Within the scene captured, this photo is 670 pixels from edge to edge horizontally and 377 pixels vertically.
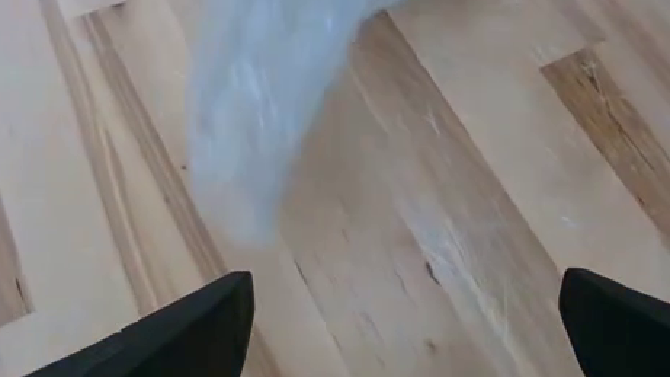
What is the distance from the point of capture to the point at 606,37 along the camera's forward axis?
0.22 meters

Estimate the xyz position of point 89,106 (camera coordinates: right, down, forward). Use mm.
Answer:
(-100, -33, 202)

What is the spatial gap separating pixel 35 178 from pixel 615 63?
25.2cm

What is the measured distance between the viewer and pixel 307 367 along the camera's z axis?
0.529 feet

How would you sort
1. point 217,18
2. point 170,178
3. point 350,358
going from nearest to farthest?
point 350,358
point 170,178
point 217,18

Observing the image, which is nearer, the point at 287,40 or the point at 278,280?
the point at 278,280

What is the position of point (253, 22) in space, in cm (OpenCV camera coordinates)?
(-3.6, -7.4, 21.8)

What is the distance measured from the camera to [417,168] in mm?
190

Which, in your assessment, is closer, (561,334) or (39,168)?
(561,334)

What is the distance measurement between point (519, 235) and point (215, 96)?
0.448ft

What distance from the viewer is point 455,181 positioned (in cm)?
18.8

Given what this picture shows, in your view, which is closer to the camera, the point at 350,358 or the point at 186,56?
the point at 350,358

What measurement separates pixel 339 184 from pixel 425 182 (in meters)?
0.03

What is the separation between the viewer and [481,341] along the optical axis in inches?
6.45

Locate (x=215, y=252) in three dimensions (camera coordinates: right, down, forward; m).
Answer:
(-0.044, 0.024, 0.178)

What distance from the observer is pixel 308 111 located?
201 millimetres

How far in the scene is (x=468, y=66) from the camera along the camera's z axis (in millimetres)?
210

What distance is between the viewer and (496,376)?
0.16 m

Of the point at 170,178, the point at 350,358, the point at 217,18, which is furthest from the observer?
the point at 217,18

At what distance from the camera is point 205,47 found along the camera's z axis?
8.40 inches

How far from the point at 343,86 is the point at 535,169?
3.47 inches

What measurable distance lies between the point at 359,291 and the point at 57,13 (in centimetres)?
18.1

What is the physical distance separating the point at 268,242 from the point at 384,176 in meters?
0.05
